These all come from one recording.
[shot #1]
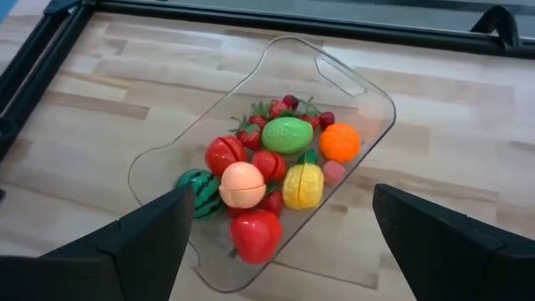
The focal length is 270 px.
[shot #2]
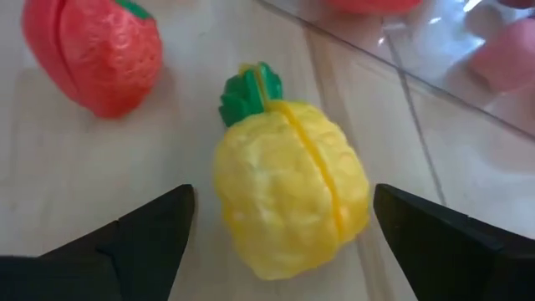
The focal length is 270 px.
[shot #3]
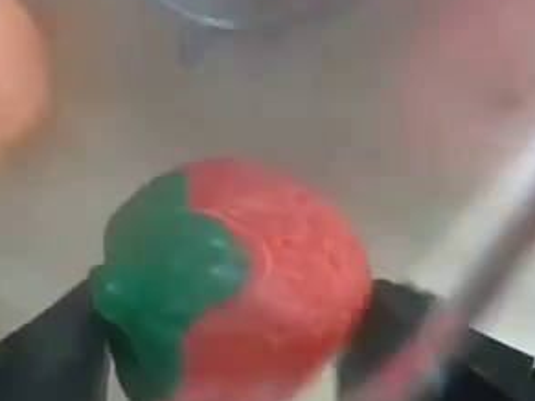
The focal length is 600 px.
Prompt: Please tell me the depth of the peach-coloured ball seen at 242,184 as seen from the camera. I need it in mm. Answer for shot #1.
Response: 292

